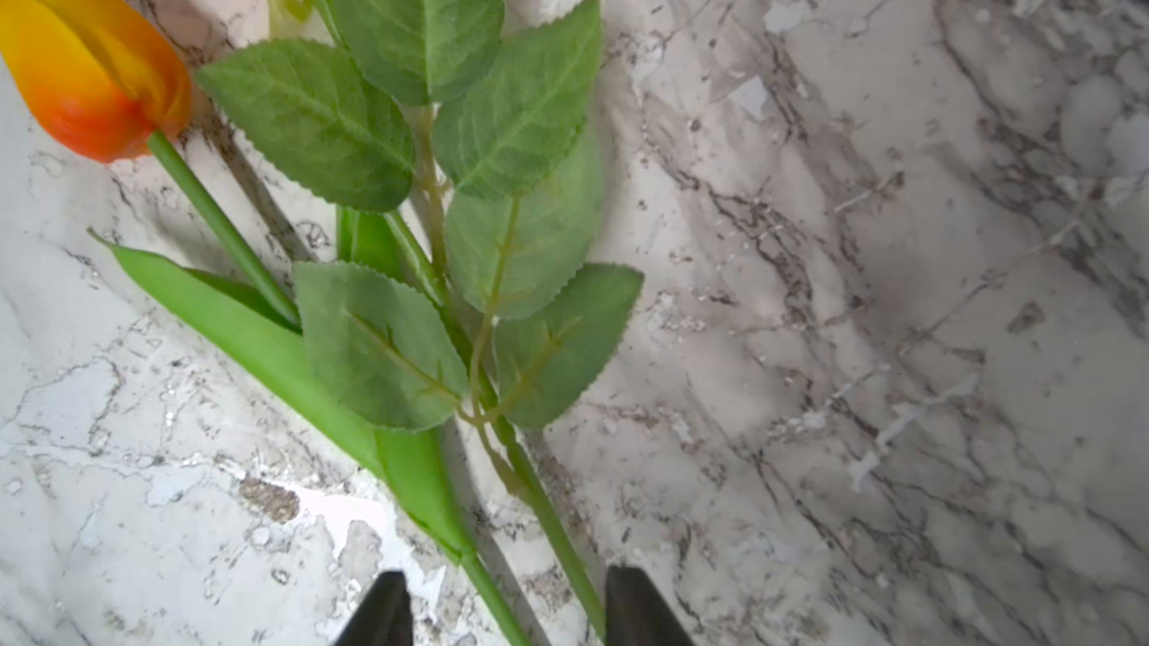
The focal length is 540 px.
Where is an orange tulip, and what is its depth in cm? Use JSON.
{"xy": [102, 77], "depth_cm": 11.6}
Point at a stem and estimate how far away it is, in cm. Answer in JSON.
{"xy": [226, 232], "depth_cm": 13.1}
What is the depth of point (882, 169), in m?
0.148
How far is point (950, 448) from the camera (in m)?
0.148
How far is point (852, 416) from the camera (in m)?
0.148
